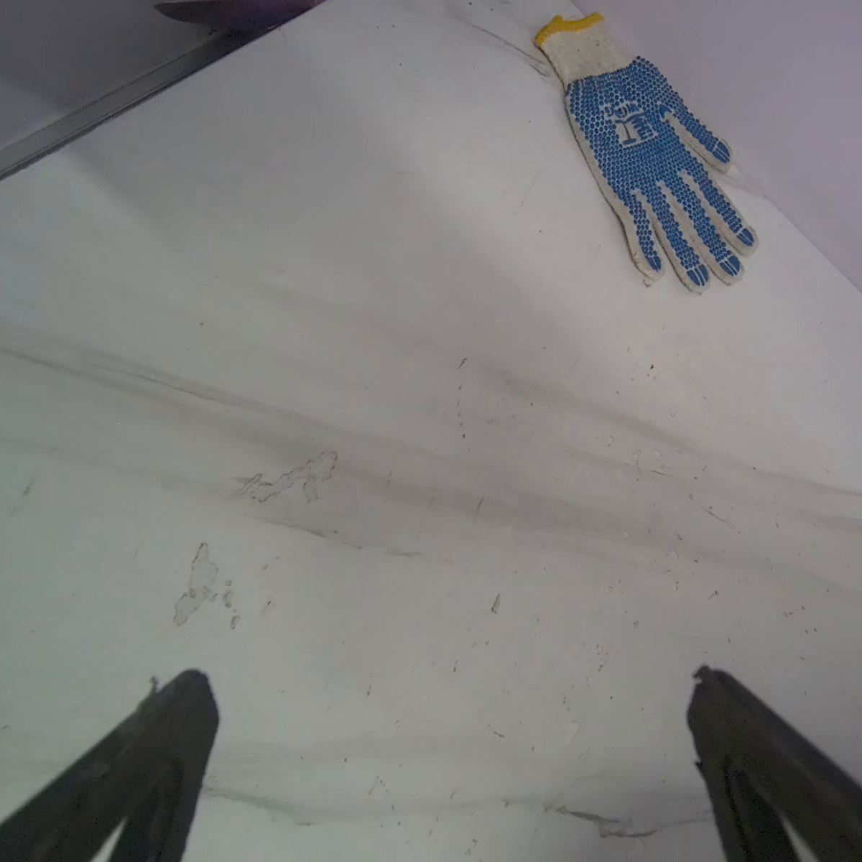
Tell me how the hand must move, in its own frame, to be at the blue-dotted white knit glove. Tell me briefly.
You'd move 14.1 cm to the right, 9.9 cm up and 35.4 cm forward.

